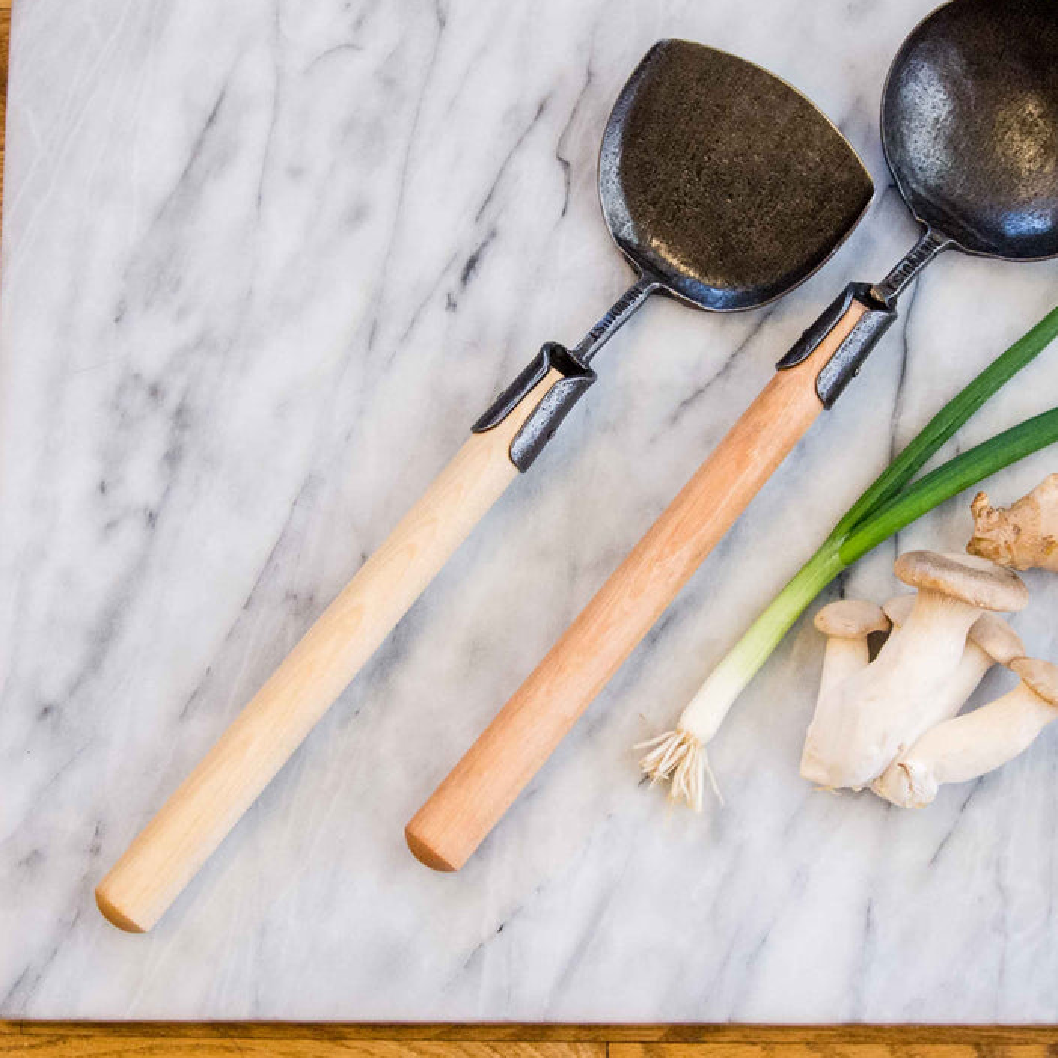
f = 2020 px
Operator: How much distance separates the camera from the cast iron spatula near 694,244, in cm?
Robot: 81.9 cm
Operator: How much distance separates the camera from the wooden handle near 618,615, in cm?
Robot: 77.1 cm
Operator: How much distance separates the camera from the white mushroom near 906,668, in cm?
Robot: 76.9 cm
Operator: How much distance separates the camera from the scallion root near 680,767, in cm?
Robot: 78.3 cm
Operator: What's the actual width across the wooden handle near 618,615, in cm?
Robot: 2.3 cm
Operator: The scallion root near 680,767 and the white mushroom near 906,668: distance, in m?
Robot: 0.095 m
